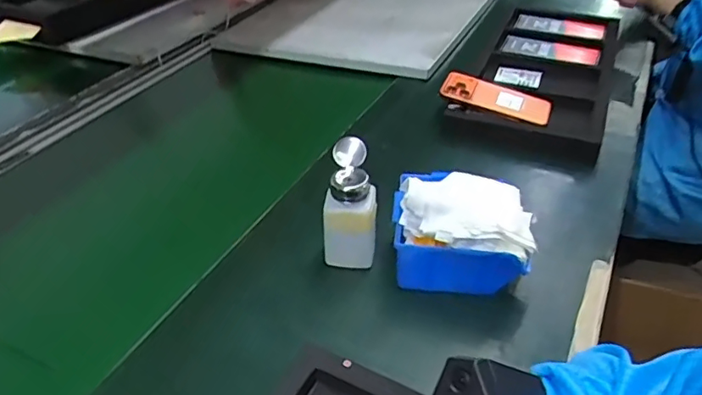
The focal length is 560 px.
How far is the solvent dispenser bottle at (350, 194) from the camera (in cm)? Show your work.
Endpoints: (353, 136), (346, 268)
Real size: about 14.1 cm
Size in the image = sqrt((353 - 346)^2 + (268 - 136)^2) = 132 px
Depth = focal length * real size / size in the image = 560 * 14.1 / 132 = 59.8 cm
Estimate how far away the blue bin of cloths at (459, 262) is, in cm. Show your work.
Endpoints: (396, 261), (530, 262)
Real size: about 14.3 cm
Size in the image = sqrt((530 - 396)^2 + (262 - 261)^2) = 134 px
Depth = focal length * real size / size in the image = 560 * 14.3 / 134 = 59.8 cm
